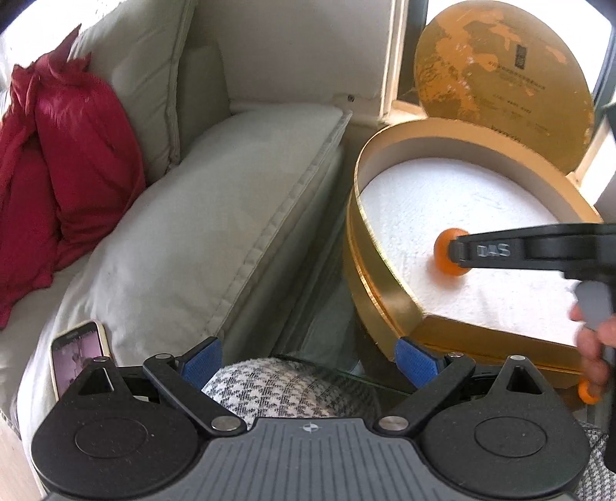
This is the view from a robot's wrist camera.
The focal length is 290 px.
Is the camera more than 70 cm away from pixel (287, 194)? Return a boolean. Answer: false
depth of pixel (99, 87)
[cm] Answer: 28.3 cm
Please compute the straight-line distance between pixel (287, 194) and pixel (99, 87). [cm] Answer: 36.2 cm
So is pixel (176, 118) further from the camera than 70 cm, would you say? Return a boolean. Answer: false
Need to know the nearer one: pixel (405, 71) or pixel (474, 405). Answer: pixel (474, 405)
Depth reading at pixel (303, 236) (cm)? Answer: 36.2 cm
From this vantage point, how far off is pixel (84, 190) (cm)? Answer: 33.3 cm
